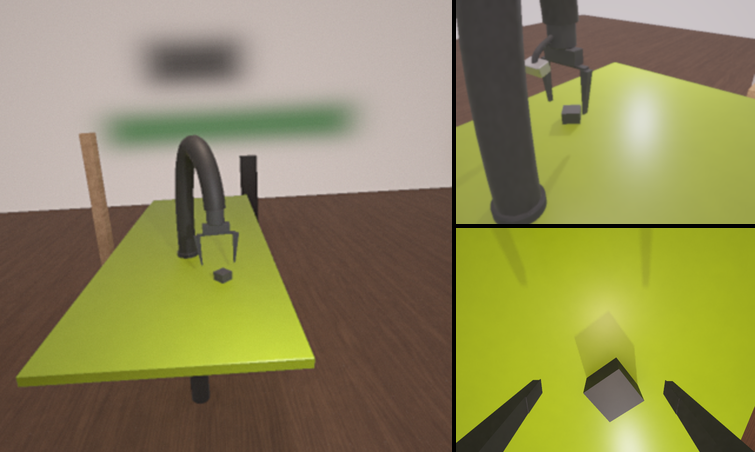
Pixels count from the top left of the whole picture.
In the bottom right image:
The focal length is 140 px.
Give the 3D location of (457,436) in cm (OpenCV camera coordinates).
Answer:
(-21.2, 13.9, 20.2)

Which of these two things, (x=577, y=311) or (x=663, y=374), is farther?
(x=663, y=374)

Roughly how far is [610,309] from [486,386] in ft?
0.609

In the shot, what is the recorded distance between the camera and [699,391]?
18.8cm

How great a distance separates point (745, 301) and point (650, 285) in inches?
4.31

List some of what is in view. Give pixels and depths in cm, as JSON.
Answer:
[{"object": "block", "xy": [612, 390], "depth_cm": 15.0}]

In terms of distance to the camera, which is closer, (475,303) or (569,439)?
(475,303)

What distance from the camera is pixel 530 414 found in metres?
0.194

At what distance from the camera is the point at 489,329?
0.537 ft

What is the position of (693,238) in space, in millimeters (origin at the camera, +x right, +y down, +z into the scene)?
(90, -102, 143)

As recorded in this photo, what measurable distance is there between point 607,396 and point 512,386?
0.415ft

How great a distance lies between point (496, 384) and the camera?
18.1 cm

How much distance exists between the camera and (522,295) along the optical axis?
0.155 meters

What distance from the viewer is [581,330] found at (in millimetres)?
165

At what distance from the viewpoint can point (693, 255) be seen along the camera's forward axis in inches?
5.78

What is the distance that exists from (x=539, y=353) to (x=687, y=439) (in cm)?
24.3

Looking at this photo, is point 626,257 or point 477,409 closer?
point 626,257

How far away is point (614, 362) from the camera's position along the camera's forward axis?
0.164 m
